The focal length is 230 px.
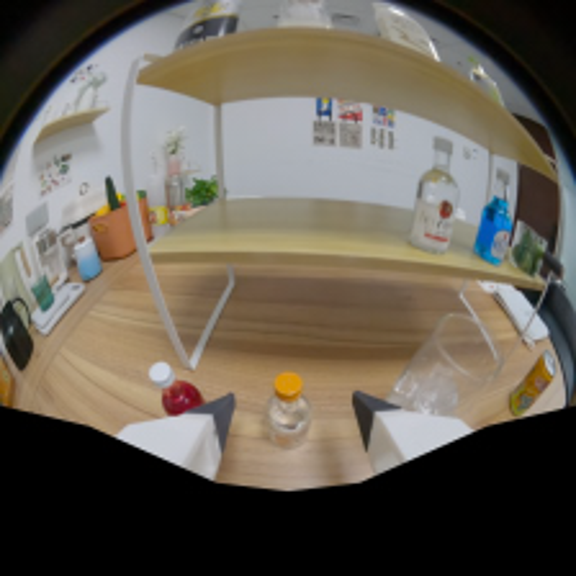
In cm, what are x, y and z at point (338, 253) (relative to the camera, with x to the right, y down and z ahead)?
(3.4, -2.5, 14.9)

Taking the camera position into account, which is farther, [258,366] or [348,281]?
[348,281]

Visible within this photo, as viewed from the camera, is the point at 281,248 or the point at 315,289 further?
the point at 315,289

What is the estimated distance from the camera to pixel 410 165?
1557 mm

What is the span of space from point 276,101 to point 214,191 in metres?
1.05

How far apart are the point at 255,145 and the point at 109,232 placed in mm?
1577

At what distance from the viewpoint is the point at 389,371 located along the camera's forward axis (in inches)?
9.70

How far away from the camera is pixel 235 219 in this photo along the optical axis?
0.22 m

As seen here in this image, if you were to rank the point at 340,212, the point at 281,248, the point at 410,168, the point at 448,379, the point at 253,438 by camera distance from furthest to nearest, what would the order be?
the point at 410,168, the point at 340,212, the point at 253,438, the point at 281,248, the point at 448,379

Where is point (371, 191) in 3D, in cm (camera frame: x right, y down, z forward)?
(73.2, -86.2, 174.6)

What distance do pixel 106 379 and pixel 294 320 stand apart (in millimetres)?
296

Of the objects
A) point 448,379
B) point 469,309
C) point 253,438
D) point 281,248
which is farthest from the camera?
point 469,309

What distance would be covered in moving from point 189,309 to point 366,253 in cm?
30.0

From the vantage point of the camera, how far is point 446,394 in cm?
9.8

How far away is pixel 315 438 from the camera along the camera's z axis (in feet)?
0.60

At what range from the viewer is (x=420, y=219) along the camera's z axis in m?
0.15

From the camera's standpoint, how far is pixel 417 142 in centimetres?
141.3

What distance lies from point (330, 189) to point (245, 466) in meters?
1.97

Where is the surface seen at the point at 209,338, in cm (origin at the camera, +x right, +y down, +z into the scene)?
(-11.0, 6.8, 29.7)

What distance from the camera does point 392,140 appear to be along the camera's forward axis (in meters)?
1.45

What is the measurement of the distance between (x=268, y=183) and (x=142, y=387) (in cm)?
189.2

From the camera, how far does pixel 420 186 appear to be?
142 mm

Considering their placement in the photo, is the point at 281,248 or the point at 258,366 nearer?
the point at 281,248
